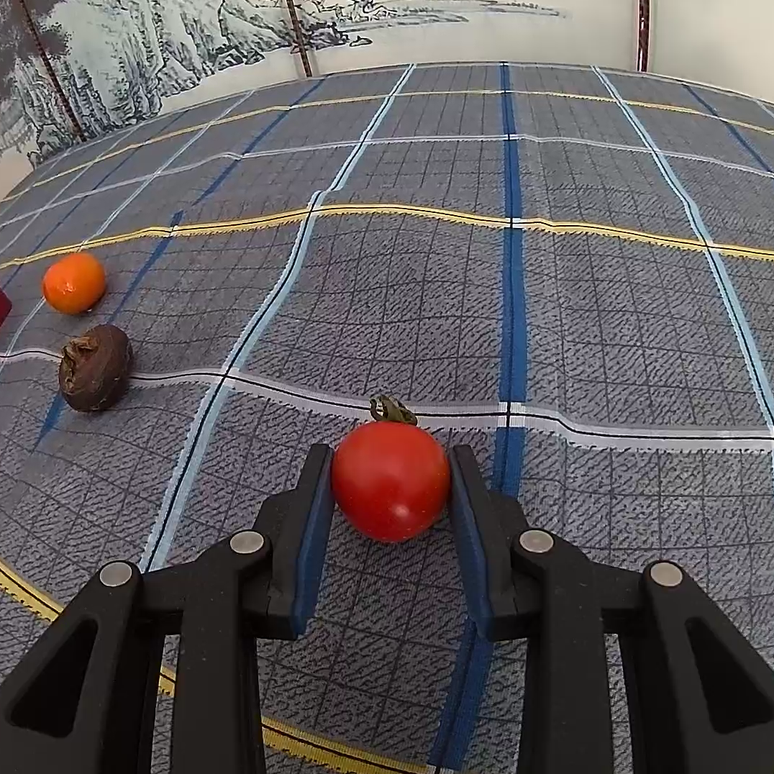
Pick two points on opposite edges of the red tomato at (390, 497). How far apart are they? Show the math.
Physical size ≈ 3.1 cm
Opposite edges: (390, 421), (390, 542)
Apparent size = 542 - 421 = 121 px
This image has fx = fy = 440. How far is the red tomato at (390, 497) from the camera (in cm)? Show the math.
Distance from the camera = focal length · physical size / apparent size = 440 · 3.1 / 121 = 11.3 cm
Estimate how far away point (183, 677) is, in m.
0.04
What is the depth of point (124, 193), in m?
0.34
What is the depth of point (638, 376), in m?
0.14
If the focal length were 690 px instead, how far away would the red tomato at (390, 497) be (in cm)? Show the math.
Distance from the camera = focal length · physical size / apparent size = 690 · 3.1 / 121 = 17.7 cm
